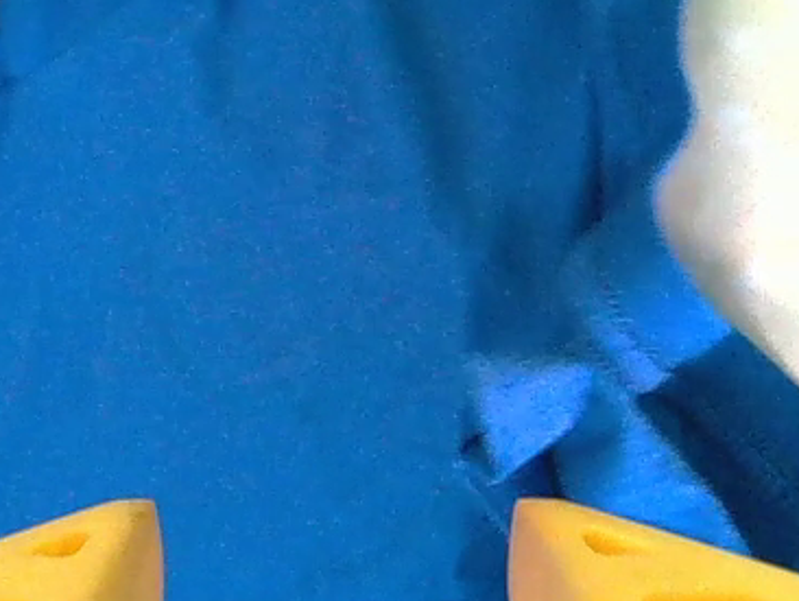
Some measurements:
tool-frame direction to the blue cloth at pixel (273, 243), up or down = down
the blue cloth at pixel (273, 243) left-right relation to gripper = left
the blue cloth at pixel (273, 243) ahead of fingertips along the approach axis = 16 cm
